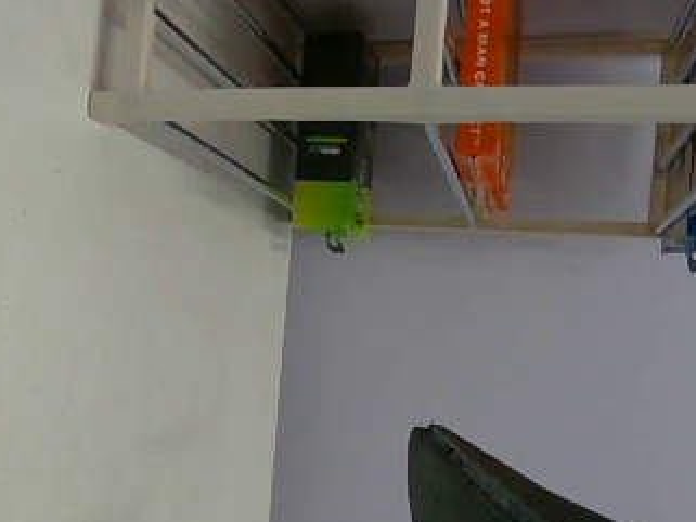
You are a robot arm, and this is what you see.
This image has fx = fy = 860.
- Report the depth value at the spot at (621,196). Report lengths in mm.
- 891 mm.
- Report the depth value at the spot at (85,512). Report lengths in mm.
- 495 mm.
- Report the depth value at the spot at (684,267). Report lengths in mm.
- 901 mm.
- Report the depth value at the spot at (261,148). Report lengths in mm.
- 788 mm.
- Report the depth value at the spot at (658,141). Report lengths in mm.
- 852 mm.
